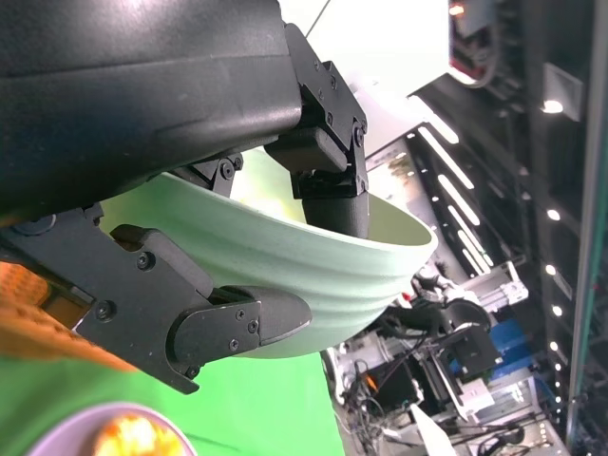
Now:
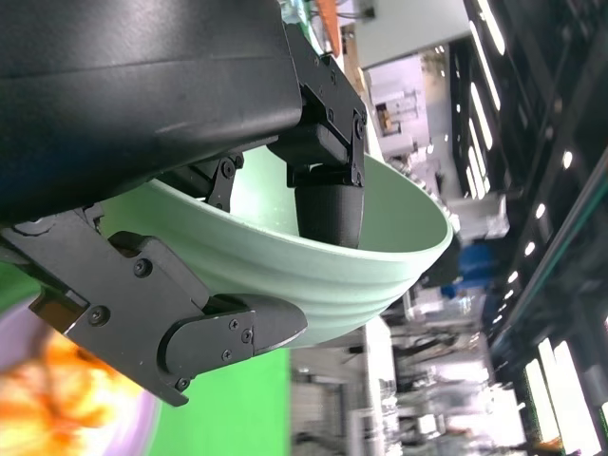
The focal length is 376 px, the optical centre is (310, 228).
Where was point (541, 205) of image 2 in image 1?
[549, 265]
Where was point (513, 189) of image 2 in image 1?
[515, 258]
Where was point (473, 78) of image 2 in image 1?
[438, 171]
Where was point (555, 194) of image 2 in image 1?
[557, 251]
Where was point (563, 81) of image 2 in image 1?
[519, 151]
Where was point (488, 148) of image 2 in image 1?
[476, 225]
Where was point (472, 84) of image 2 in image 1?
[439, 175]
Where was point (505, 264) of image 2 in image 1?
[540, 336]
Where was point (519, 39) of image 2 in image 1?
[466, 130]
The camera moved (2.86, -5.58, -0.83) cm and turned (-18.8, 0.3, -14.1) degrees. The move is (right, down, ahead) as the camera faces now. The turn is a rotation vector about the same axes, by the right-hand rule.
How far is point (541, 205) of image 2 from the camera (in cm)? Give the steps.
Match in image 1: (549, 265)
Lens distortion: small
With the camera's turn undone = (549, 265) rotated by (18.8, -0.3, 14.1) degrees = (544, 199)
Shift in y = 199 - 205 = -6 px, too small to triangulate
Estimated depth ≈ 552.0 cm
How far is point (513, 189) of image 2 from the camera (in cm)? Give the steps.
Match in image 1: (515, 258)
Lens distortion: small
With the camera's turn undone = (515, 258) rotated by (18.8, -0.3, 14.1) degrees = (515, 184)
Shift in y = 184 - 189 = -5 px, too small to triangulate
Estimated depth ≈ 588.4 cm
